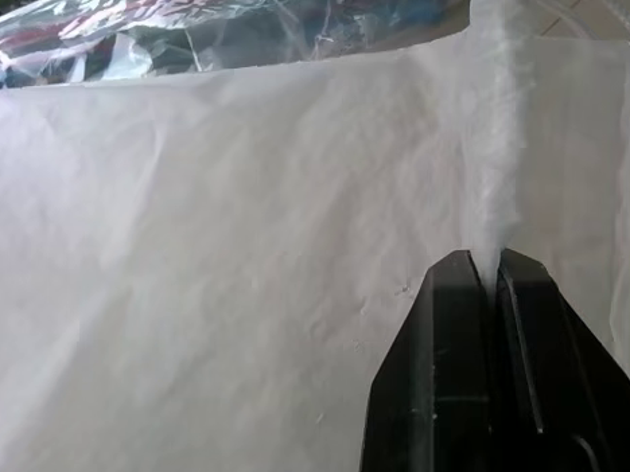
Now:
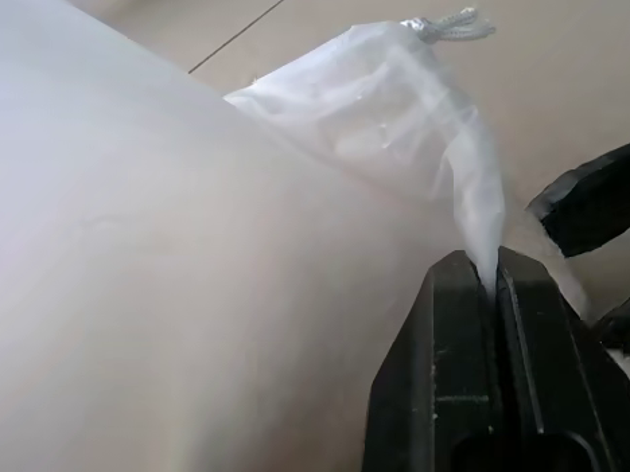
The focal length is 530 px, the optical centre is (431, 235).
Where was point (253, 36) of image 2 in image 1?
hidden
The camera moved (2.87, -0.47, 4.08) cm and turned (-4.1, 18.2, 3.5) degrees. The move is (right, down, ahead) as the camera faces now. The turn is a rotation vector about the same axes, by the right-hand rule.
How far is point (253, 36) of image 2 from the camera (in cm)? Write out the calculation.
Match in image 1: hidden, so can't triangulate
Estimated depth ≈ 31.3 cm
